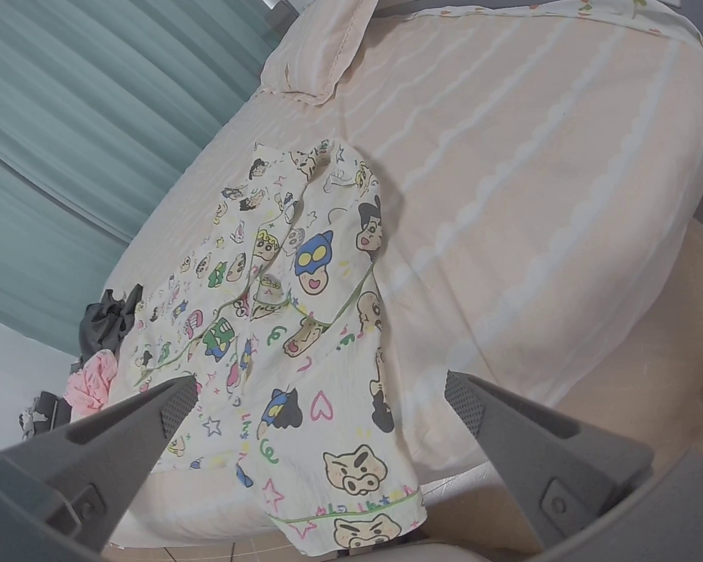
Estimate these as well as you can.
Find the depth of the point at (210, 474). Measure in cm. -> 23.6 centimeters
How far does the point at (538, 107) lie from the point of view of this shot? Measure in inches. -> 8.2 inches
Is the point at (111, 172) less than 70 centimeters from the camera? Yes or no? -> no
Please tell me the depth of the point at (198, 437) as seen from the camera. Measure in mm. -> 266 millimeters
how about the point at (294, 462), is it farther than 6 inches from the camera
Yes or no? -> yes
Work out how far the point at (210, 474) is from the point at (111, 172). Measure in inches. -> 70.6 inches
